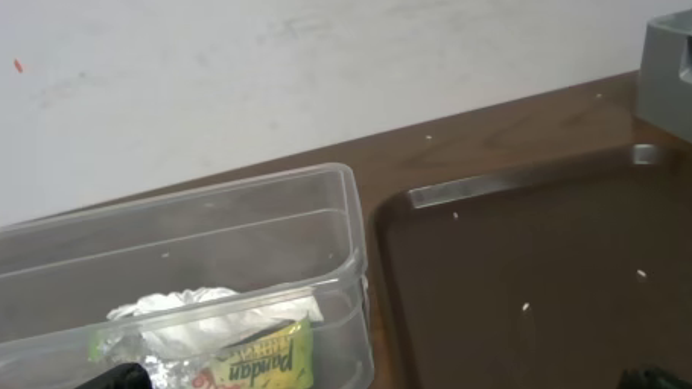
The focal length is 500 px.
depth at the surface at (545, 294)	32.3cm
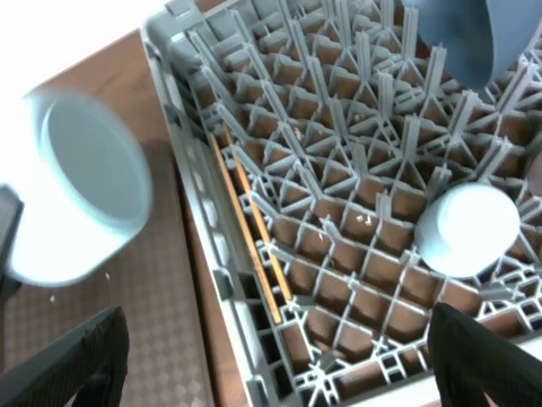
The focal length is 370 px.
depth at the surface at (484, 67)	30.8cm
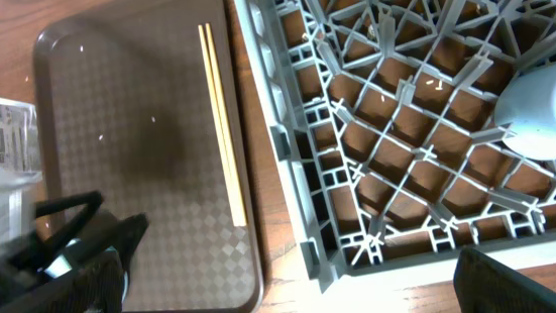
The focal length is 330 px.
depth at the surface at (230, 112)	38.1cm
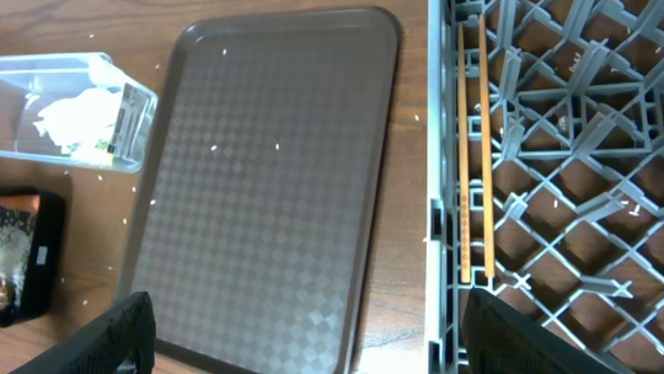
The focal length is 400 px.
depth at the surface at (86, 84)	54.7cm
